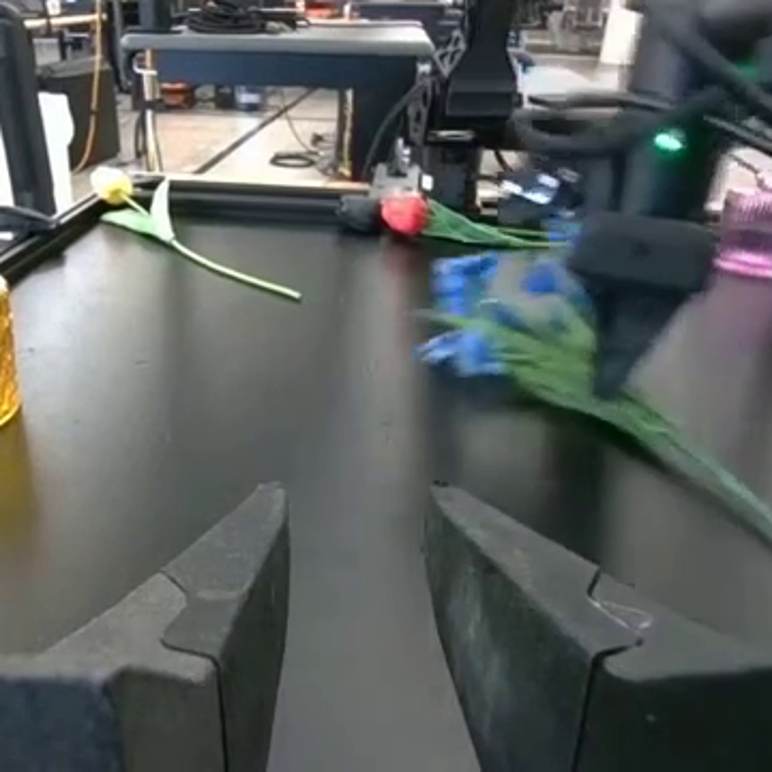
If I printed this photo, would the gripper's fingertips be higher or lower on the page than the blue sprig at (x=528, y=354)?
In the photo, the gripper's fingertips appear lower than the blue sprig at (x=528, y=354).
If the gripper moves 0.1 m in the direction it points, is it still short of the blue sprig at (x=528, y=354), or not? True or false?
true
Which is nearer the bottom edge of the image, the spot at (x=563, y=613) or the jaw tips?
The spot at (x=563, y=613) is closer to the bottom edge than the jaw tips.
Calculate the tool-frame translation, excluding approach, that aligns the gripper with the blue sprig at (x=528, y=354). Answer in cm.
To line the gripper up with the blue sprig at (x=528, y=354) in its own frame, it should move 12.6 cm right and 6.5 cm down.
